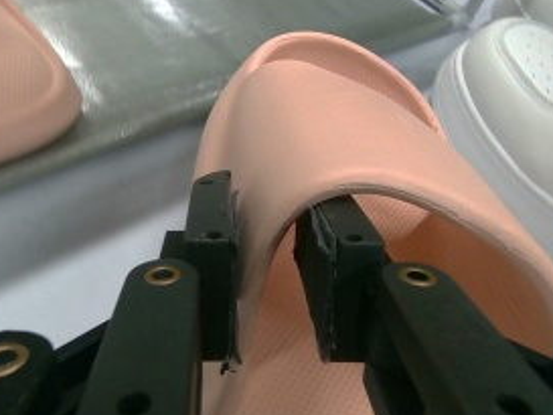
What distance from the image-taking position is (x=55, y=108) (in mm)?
185

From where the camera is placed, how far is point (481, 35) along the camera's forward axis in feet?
0.903

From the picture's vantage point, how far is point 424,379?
0.060 m

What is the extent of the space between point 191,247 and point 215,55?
0.734 feet

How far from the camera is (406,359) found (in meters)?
0.065

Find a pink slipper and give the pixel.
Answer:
[373, 126]

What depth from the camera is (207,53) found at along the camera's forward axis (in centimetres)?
27.7

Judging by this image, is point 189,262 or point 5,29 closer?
point 189,262

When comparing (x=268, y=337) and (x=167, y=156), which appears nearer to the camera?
(x=268, y=337)

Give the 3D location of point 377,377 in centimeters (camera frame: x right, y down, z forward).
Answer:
(1.7, 2.9, 7.5)

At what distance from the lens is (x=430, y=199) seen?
10.4 centimetres

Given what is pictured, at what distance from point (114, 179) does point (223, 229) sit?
137 mm

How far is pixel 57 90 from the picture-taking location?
18.8cm

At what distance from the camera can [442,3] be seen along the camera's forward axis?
1.313ft

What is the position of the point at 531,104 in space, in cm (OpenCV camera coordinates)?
(12.9, -5.3, 23.7)

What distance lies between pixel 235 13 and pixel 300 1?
62 millimetres

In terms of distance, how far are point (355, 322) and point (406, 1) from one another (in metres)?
0.382

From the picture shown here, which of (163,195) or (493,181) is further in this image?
(493,181)
